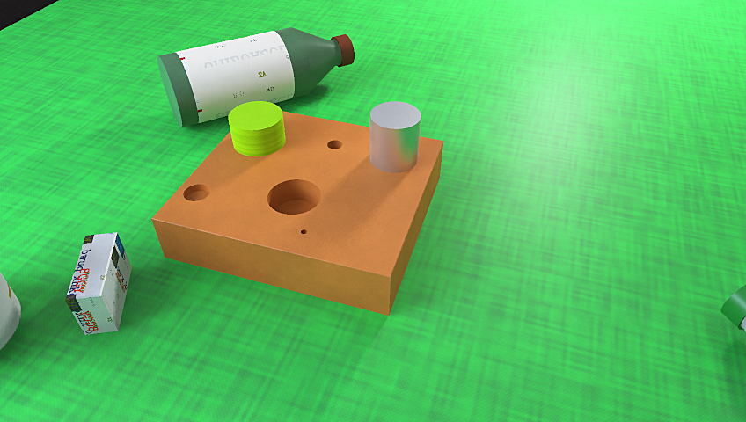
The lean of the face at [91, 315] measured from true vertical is 0°.
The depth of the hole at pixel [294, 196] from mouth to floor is 0.02 m.
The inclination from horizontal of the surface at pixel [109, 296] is 90°.
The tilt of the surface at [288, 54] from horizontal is 48°.
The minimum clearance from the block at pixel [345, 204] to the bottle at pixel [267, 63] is 0.03 m.
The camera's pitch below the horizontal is 42°.
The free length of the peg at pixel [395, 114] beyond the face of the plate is 0.04 m.
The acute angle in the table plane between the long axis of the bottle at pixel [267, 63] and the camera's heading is 61°.
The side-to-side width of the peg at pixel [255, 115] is 0.04 m.
